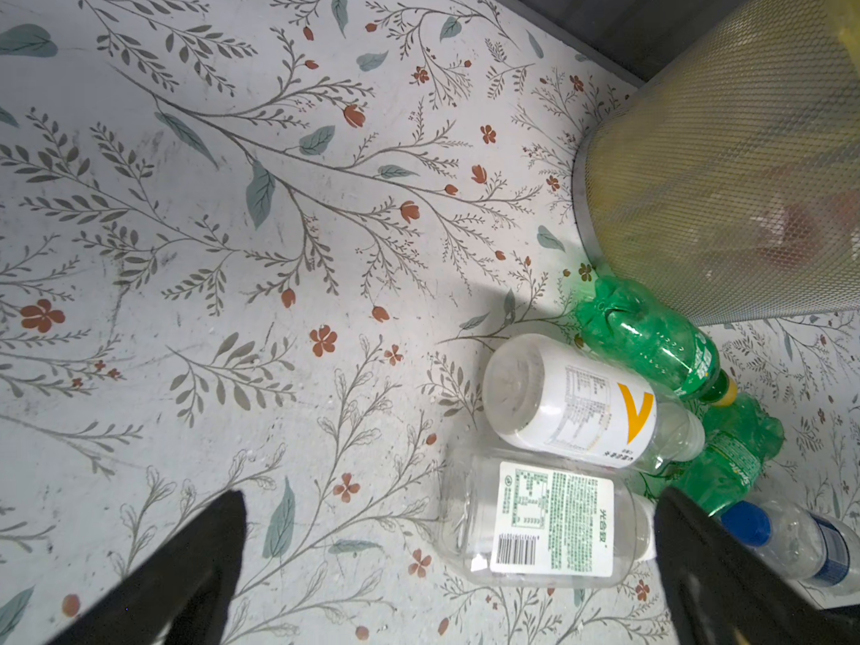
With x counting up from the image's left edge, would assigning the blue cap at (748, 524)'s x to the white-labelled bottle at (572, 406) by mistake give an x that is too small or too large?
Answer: too large
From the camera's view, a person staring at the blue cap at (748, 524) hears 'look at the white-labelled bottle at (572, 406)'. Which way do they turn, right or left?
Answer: left
